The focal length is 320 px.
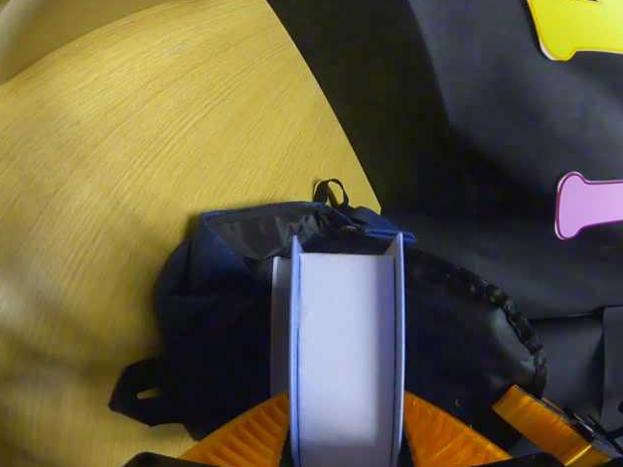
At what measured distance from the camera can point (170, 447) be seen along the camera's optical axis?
17.7cm

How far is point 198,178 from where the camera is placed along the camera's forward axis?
0.853ft

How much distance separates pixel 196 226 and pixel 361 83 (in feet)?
1.170

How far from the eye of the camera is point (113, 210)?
18.6 cm

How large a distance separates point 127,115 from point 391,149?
1.471 feet

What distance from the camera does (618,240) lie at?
1.443 ft

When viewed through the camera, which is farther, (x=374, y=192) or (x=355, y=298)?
(x=374, y=192)

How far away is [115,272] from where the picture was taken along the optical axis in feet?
0.605

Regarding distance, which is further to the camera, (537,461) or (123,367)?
(123,367)

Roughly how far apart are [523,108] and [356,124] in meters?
0.281

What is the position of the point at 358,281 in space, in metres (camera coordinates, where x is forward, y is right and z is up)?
(0.114, 0.017, -0.020)

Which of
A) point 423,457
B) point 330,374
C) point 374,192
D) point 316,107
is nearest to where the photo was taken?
point 423,457

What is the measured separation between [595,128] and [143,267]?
61.5cm

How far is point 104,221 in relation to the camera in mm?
179

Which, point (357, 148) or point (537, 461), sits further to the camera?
point (357, 148)

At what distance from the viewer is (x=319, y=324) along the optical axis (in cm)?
11.0

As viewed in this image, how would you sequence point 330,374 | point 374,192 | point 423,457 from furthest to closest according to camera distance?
1. point 374,192
2. point 330,374
3. point 423,457

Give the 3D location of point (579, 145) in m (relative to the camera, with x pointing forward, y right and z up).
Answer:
(0.347, 0.419, 0.178)

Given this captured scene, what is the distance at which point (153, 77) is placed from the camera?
0.207 m

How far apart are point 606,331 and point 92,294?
1.052 m

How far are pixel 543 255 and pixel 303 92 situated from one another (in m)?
0.634

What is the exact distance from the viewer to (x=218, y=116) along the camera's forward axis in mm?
278

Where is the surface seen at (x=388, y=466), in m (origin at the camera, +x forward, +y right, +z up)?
(0.083, 0.025, -0.098)
